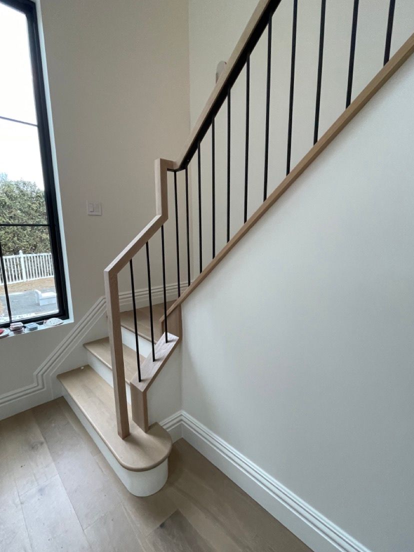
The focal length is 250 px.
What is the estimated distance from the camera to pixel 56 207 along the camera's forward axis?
1910 mm

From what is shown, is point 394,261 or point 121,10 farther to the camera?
point 121,10

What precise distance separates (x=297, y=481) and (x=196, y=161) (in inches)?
99.5

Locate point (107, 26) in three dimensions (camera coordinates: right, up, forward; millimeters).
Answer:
(-779, 1938, 1938)

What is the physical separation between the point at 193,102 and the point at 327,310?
256 cm

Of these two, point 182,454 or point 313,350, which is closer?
point 313,350

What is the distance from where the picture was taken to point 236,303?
1138mm

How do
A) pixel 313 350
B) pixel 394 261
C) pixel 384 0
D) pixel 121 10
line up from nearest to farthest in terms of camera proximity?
pixel 394 261 < pixel 313 350 < pixel 384 0 < pixel 121 10

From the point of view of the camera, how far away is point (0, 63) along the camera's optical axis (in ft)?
5.42

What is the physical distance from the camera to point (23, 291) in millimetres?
1846

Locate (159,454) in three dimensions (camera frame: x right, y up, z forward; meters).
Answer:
(-0.24, -0.89, 1.21)

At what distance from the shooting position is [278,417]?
1.07 meters

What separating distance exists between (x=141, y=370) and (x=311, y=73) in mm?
2170

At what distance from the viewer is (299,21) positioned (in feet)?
5.55

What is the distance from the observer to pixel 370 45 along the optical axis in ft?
4.70

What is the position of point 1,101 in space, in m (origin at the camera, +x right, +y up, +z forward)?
(-1.41, 1.19, 1.67)

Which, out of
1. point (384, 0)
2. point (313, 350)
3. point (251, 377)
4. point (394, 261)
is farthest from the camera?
point (384, 0)

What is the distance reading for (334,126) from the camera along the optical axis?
2.53 ft

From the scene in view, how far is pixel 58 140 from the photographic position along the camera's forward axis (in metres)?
1.80

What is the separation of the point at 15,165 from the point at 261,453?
2365mm

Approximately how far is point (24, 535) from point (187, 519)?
0.70 m

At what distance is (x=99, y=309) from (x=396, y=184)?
2111 mm
